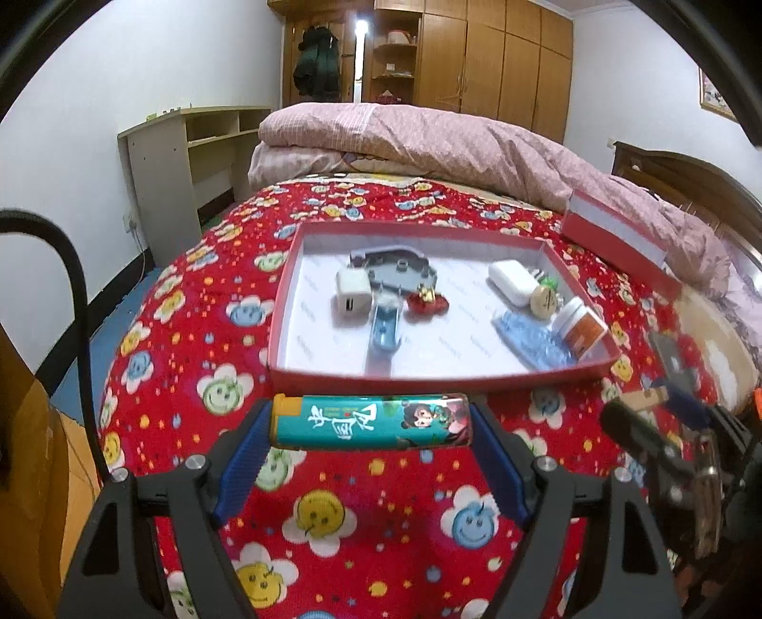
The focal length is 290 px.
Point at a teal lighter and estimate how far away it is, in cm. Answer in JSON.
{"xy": [372, 422], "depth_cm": 10.6}
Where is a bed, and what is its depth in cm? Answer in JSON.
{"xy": [381, 514], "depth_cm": 13.5}
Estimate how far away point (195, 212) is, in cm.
104.9
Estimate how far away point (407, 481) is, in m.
0.149
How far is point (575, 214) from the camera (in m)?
0.379
